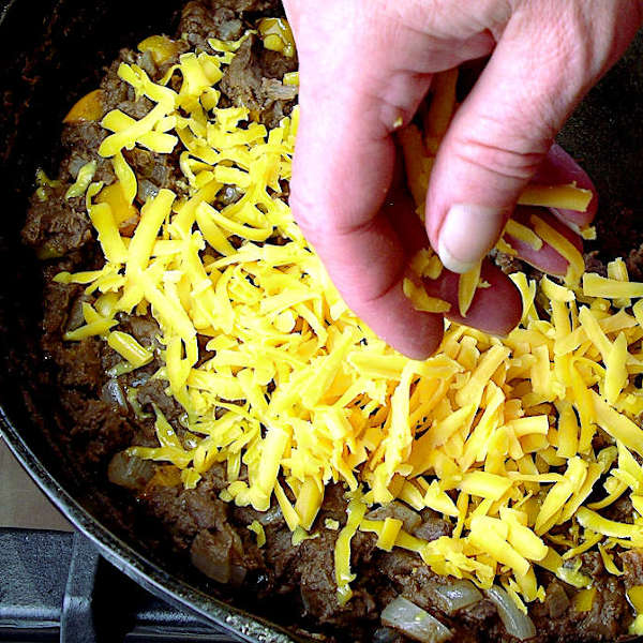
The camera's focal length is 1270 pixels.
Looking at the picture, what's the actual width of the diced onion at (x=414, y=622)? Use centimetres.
0.8 centimeters
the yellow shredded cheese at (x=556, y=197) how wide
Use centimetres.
0.5 centimeters
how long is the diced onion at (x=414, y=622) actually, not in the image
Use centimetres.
1.9 centimeters
